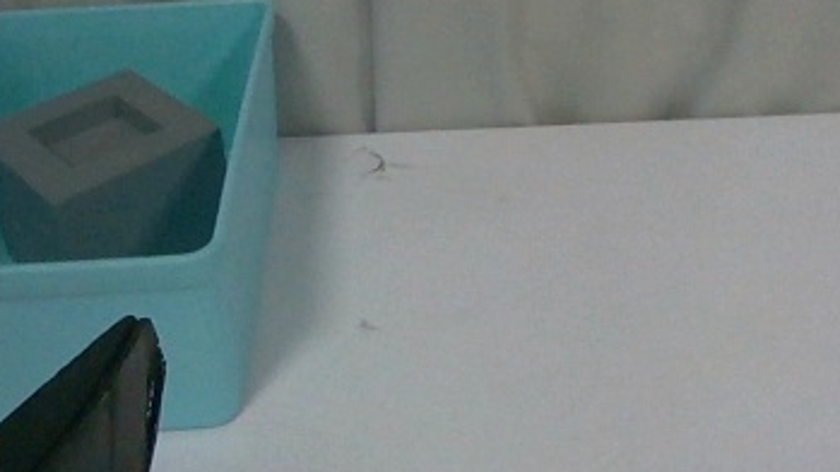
Operator: In a straight line, how far is the square-recess cube located at (107, 169) from the fingertips?
Robot: about 37.7 cm
